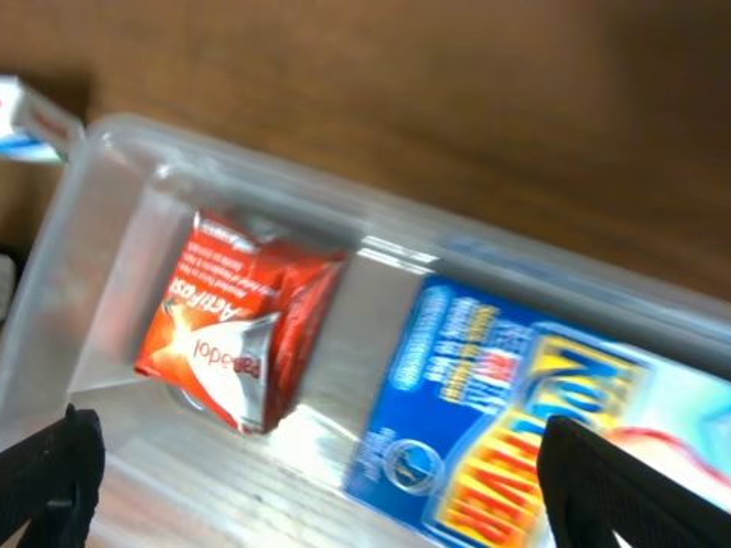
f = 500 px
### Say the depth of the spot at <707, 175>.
23.3 cm.

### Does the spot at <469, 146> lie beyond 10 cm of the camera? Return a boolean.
True

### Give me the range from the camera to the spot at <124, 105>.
27.6 cm.

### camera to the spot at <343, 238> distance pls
25.1 cm.

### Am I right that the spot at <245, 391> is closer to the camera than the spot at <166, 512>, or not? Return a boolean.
True

